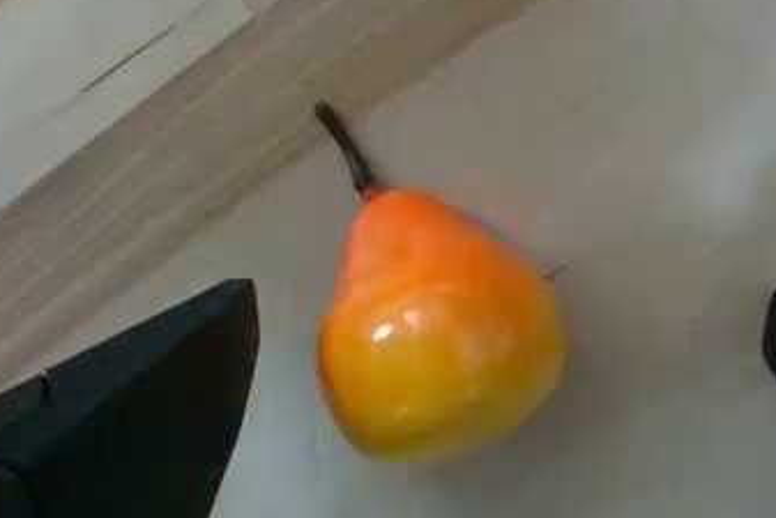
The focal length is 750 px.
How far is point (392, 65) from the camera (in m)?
0.108
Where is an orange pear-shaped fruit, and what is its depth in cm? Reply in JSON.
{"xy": [440, 325], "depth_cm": 8.8}
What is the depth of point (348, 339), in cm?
9.0
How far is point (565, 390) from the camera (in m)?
0.112
